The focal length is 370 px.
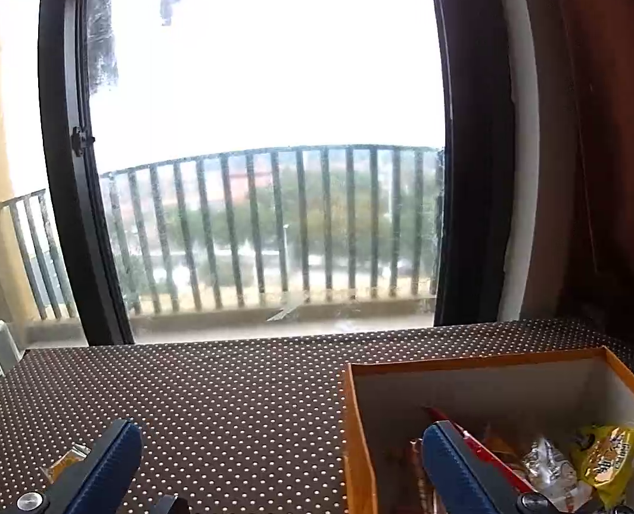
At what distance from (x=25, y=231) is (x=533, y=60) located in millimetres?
2505

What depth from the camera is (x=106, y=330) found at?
63.4 cm

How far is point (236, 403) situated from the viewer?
1.301 ft

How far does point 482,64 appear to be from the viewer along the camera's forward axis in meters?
0.555

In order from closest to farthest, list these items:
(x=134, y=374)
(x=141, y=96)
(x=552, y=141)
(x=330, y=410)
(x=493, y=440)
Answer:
(x=493, y=440) → (x=330, y=410) → (x=134, y=374) → (x=552, y=141) → (x=141, y=96)

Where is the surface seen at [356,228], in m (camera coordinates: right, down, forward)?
(0.076, -0.056, 0.707)

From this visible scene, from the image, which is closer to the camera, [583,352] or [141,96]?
[583,352]

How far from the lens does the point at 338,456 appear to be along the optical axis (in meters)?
0.317

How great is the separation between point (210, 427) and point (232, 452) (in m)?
0.047

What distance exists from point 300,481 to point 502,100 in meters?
0.662

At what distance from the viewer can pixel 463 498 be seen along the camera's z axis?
72 millimetres

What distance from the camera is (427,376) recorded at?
281 mm

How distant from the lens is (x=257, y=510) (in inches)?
9.98

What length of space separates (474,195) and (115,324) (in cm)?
74.5

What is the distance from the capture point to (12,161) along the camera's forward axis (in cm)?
158.7

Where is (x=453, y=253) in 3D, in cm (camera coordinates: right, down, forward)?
(26.5, -1.5, 68.3)

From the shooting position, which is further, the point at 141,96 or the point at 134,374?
the point at 141,96

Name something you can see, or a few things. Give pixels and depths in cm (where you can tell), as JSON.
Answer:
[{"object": "orange box", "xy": [462, 367], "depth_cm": 28.3}, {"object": "brown dotted table", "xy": [254, 391], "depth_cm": 41.6}, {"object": "red stick", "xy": [476, 445]}, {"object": "tall window", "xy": [260, 153]}, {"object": "small orange candy", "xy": [66, 463]}, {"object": "yellow packet", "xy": [611, 454]}]
